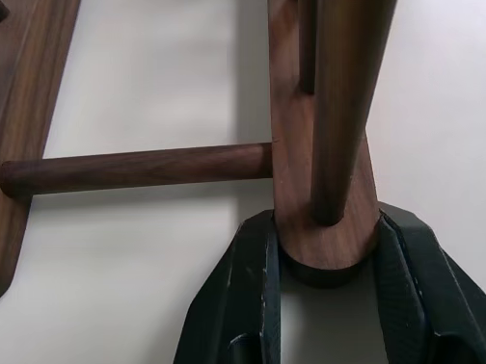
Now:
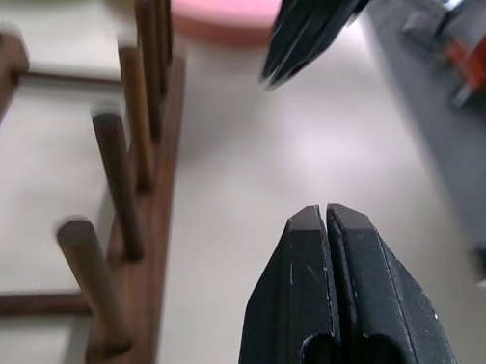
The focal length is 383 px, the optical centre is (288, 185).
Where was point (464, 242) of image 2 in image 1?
out of view
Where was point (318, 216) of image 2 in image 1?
on the gripper
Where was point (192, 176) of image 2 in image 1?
hidden
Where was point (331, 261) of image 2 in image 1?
on the gripper
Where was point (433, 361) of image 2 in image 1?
on the gripper
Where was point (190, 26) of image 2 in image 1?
out of view
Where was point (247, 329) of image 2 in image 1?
on the gripper
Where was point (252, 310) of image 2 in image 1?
on the gripper
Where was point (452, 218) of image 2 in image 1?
out of view
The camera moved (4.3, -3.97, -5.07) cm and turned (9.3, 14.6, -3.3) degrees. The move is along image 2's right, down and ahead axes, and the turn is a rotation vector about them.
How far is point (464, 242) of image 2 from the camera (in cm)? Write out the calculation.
In image 1: out of view, so can't triangulate
Estimated depth ≈ 23.2 cm
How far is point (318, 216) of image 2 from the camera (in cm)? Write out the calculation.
In image 1: it moves with the camera, so can't triangulate
Estimated depth ≈ 9.0 cm
